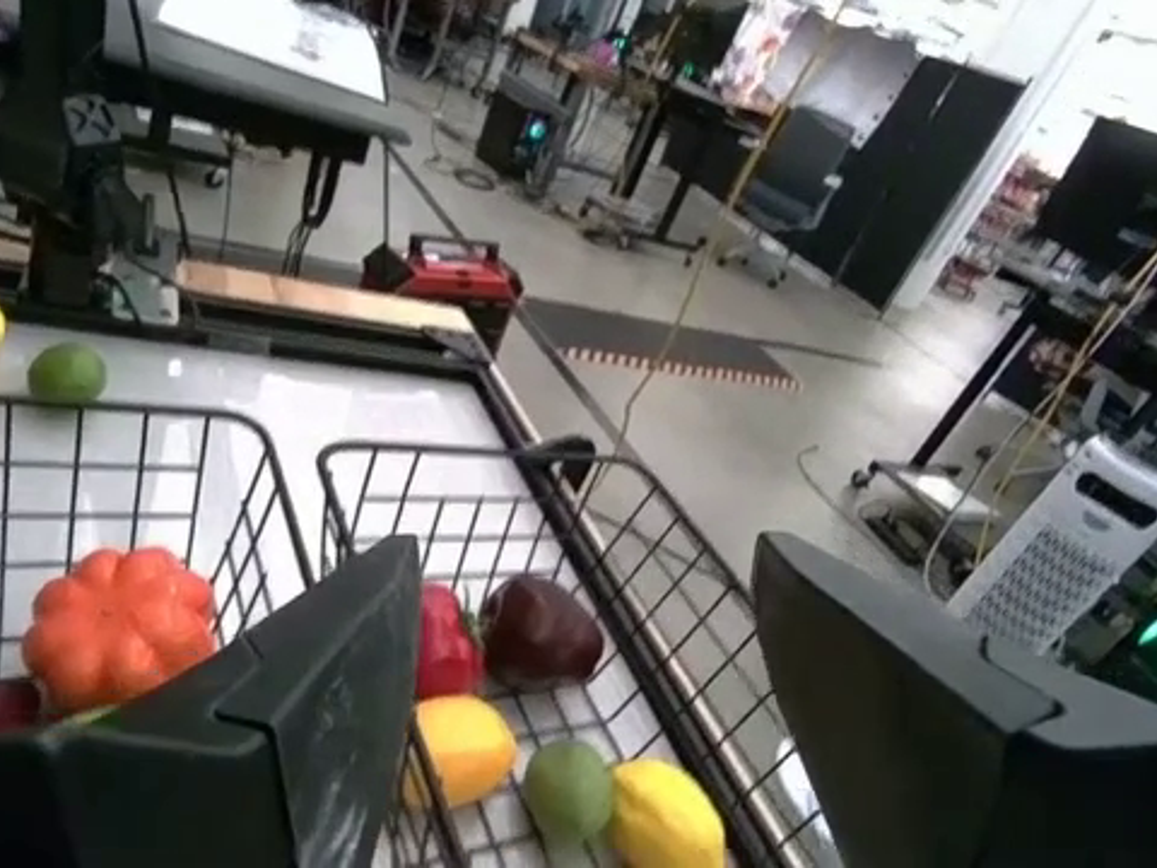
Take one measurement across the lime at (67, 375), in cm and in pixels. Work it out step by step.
Real size: about 4.2 cm
Edge pixels: (67, 343), (67, 403)
Size in the image = 403 - 343 = 60 px
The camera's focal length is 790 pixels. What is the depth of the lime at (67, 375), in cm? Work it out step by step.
Depth = focal length * real size / size in the image = 790 * 4.2 / 60 = 55.3 cm
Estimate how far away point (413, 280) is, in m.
2.420
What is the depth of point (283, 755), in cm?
6.0
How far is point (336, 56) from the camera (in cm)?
119.0
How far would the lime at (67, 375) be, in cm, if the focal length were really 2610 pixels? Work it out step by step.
Depth = focal length * real size / size in the image = 2610 * 4.2 / 60 = 182.7 cm
